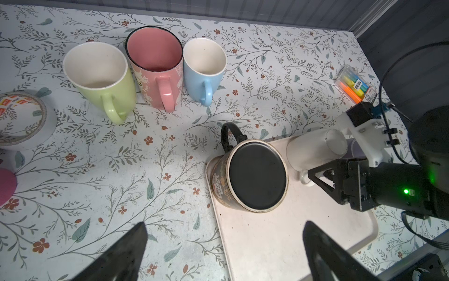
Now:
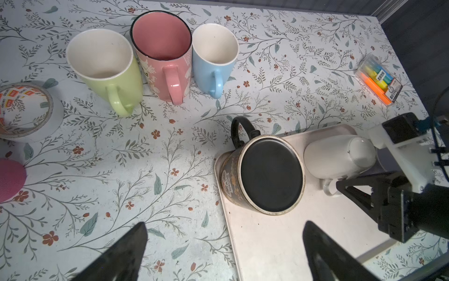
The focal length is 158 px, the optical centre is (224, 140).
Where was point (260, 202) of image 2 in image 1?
[247, 200]
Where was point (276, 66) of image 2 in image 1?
[262, 76]
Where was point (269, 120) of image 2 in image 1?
[257, 126]
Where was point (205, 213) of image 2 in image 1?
[197, 216]
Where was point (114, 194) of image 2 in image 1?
[106, 199]
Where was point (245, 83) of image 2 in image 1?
[234, 91]
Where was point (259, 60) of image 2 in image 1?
[247, 71]
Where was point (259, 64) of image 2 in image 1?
[247, 74]
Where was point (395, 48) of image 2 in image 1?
[370, 60]
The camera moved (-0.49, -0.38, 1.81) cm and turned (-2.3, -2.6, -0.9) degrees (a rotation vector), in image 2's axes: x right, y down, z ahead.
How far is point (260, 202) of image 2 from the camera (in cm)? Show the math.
In image 1: (247, 200)
Lens distortion: small, but non-square pixels can throw off triangulation
Estimated depth ~ 20.1 cm
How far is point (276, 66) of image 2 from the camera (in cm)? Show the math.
In image 1: (262, 76)
Lens distortion: small
Without the rotation = (262, 76) rotated by (2.3, 2.6, 0.9) degrees = (271, 68)
Parallax in x = 271 - 276 = -5 px, too small to triangulate
Estimated depth ~ 42.4 cm
